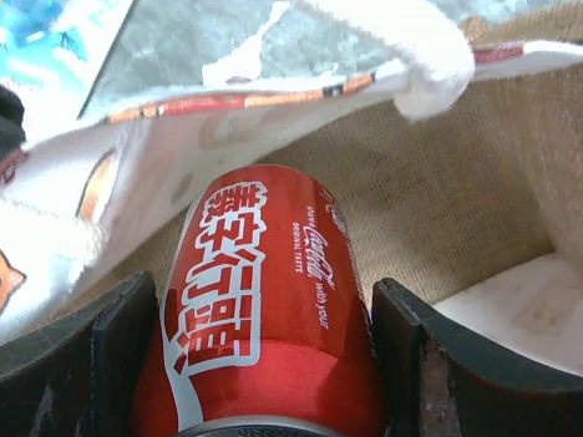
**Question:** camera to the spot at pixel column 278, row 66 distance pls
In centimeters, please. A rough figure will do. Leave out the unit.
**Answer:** 24

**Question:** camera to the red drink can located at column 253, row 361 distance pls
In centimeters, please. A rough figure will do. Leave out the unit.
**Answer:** 10

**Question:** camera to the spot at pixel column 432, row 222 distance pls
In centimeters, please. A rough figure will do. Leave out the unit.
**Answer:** 26

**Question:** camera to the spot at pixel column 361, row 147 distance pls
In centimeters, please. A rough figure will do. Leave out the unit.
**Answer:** 25

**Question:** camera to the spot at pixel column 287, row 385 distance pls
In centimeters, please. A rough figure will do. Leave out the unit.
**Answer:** 10

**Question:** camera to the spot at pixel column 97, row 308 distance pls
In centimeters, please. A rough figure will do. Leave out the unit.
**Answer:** 11

